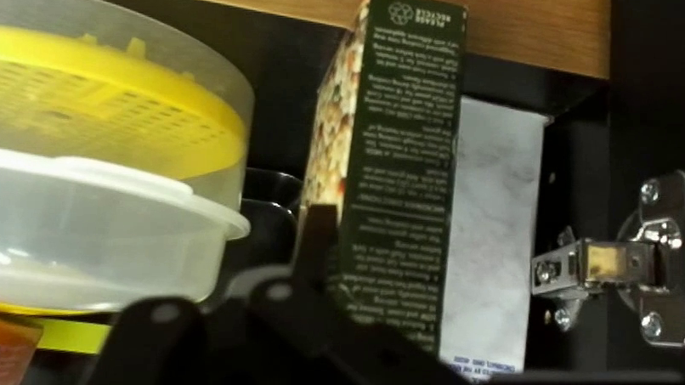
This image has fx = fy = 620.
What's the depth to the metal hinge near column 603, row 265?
20.8 cm
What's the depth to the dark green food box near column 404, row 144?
18.7 cm
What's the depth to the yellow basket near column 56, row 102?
23.9 cm
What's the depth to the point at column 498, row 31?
24.4 cm
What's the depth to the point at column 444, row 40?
19.7 cm
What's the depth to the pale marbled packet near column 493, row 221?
26.6 cm
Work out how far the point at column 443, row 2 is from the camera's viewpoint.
20.0 cm
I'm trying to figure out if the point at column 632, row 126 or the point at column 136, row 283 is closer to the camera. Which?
the point at column 632, row 126
